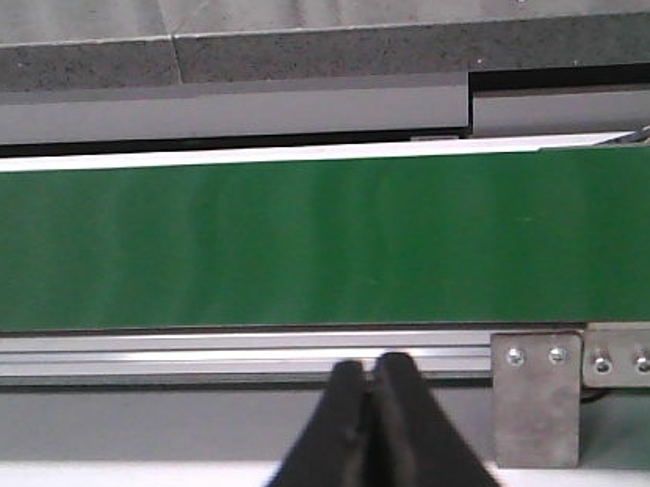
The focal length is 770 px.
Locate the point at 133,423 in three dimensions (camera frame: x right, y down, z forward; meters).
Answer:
(-0.091, 0.086, 0.380)

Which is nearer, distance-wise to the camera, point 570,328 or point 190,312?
point 570,328

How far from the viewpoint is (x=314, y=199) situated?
1.305 ft

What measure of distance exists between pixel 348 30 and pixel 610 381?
1.169ft

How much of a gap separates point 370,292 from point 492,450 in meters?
0.089

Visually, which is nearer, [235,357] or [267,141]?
[235,357]

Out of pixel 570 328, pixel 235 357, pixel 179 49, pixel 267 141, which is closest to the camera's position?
pixel 570 328

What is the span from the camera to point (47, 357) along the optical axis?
329mm

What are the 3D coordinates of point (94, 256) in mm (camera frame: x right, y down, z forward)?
(-109, 6, 374)

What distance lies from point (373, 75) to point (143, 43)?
17.7 centimetres

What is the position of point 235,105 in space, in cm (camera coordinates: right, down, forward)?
(-7.2, -11.1, 62.0)

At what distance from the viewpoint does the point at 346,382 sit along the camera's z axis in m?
0.103

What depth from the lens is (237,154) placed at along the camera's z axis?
0.634m

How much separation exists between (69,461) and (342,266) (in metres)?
0.152

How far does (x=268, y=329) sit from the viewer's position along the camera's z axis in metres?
0.312

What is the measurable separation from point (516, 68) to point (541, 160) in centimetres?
18.0

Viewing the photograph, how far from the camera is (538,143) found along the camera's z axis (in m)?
0.589

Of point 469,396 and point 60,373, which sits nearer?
point 60,373

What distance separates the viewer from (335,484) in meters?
0.080

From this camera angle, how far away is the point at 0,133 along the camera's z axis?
25.81 inches

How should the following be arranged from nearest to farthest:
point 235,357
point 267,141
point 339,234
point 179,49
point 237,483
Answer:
point 235,357, point 237,483, point 339,234, point 179,49, point 267,141

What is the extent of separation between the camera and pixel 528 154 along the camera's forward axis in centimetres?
41.4

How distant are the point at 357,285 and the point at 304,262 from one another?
0.105ft
